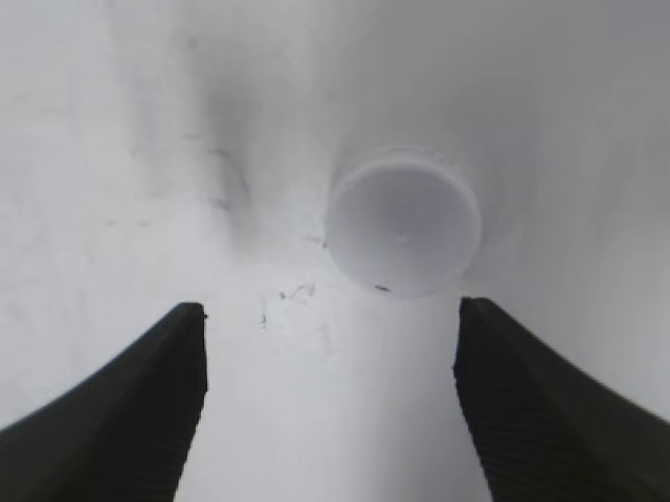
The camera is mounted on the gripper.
pixel (150, 232) distance from viewpoint ... 14.6 cm
more distant of pixel (24, 232) / the white cap near (403, 225) ... pixel (24, 232)
depth margin pixel (118, 351) over pixel (63, 69) ... 4.0 cm
point-to-point distance the white cap near (403, 225)–pixel (24, 232) ... 11.1 cm
pixel (354, 424) camera range ... 16.9 cm
sensor-to-pixel (450, 332) distance ... 14.8 cm
pixel (118, 351)–pixel (354, 424) distance ... 8.0 cm
